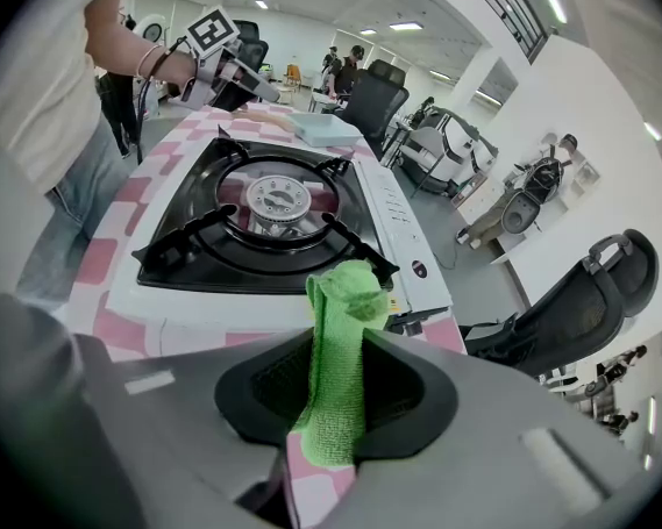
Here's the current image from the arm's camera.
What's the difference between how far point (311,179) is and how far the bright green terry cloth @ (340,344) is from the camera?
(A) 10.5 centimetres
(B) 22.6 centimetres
A
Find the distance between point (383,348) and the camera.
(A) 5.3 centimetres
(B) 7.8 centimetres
B
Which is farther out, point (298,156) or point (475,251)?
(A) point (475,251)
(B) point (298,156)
A
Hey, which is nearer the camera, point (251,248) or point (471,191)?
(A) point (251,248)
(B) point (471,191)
A
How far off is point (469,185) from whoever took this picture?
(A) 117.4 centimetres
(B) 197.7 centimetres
B
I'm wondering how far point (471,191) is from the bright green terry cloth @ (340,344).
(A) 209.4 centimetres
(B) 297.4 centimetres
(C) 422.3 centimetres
B
